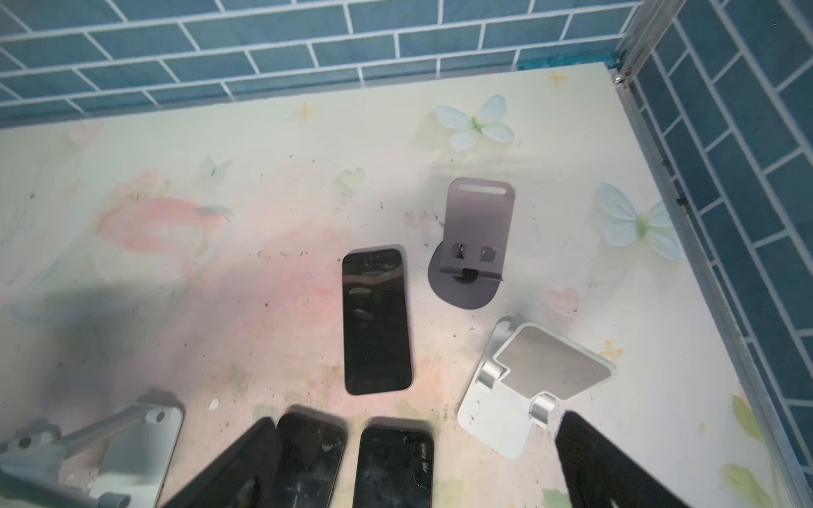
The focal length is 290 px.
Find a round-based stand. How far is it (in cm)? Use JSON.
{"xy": [467, 291], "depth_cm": 33.1}
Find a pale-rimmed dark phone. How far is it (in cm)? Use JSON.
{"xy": [374, 299], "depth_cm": 32.2}
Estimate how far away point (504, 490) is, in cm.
26.8
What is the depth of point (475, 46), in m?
0.439
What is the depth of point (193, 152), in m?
0.416
